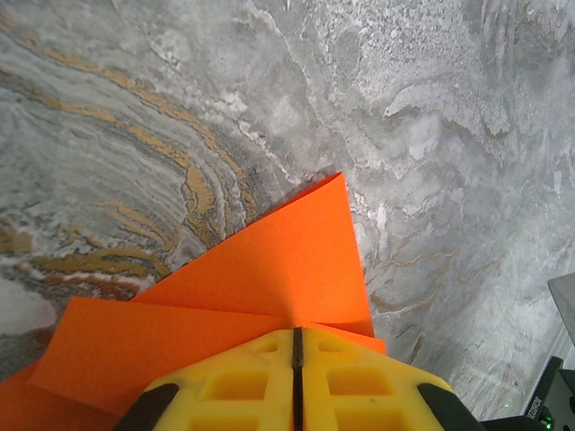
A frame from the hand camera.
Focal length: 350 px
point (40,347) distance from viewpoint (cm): 5.6
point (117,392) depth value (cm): 6.3
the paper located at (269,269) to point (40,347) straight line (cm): 4.5
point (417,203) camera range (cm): 13.3
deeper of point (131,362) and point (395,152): point (395,152)
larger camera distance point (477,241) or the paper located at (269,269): point (477,241)
